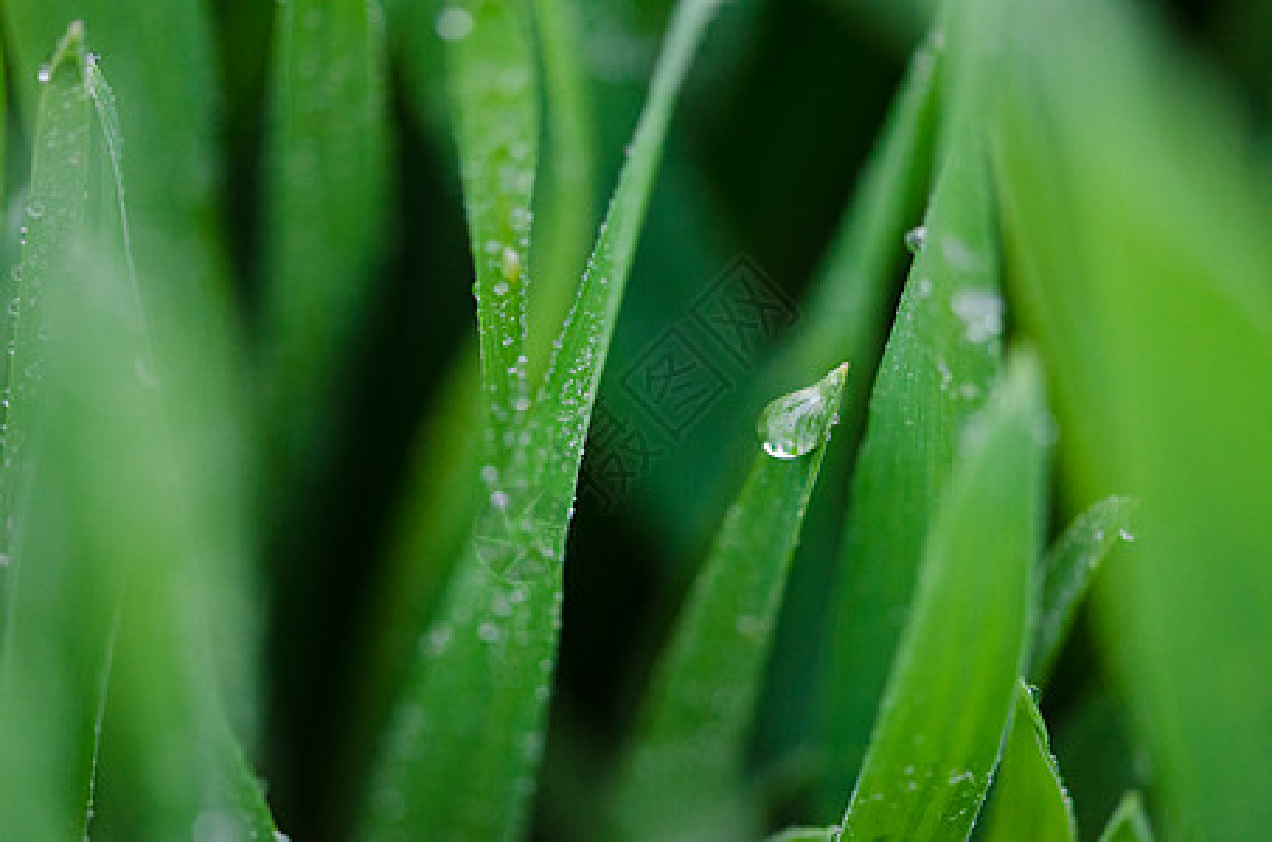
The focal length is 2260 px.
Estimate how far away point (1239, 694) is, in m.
0.103
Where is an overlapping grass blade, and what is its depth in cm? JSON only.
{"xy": [913, 433], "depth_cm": 11.0}
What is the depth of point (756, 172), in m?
0.149
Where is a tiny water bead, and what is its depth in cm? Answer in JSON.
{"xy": [801, 416], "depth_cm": 10.7}
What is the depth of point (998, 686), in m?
0.101
